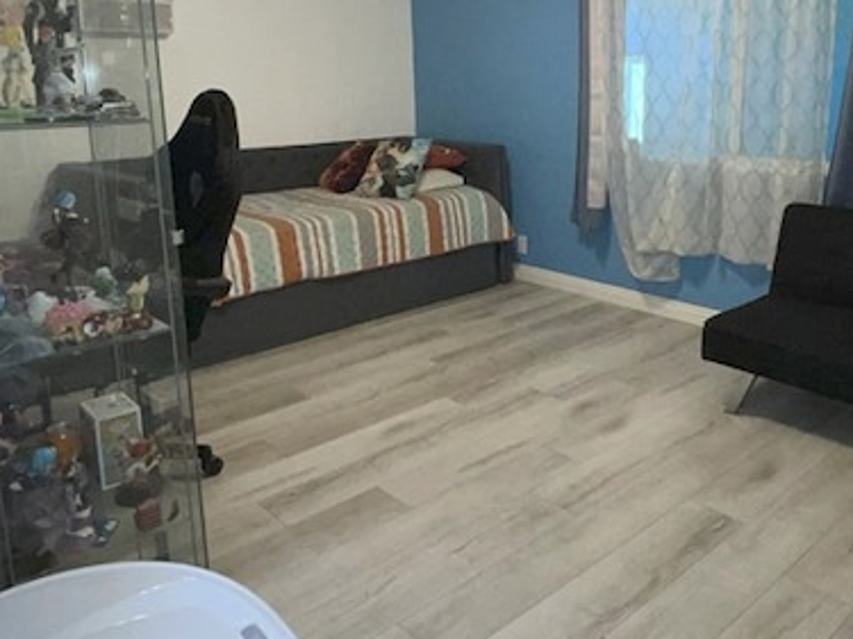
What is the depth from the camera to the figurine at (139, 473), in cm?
191.9
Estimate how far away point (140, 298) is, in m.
1.88
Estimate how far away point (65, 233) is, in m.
1.85
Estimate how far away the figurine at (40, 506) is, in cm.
175.9
